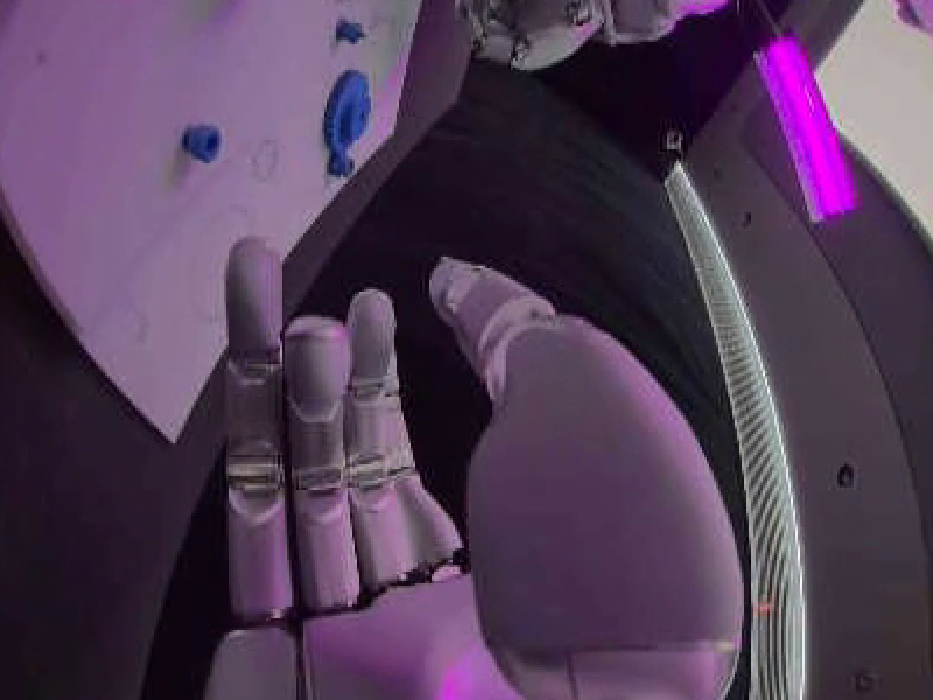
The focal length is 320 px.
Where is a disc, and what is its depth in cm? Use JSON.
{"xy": [346, 103], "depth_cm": 20.9}
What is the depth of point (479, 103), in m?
1.525
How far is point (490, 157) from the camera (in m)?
1.331
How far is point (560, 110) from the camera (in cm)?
187.2
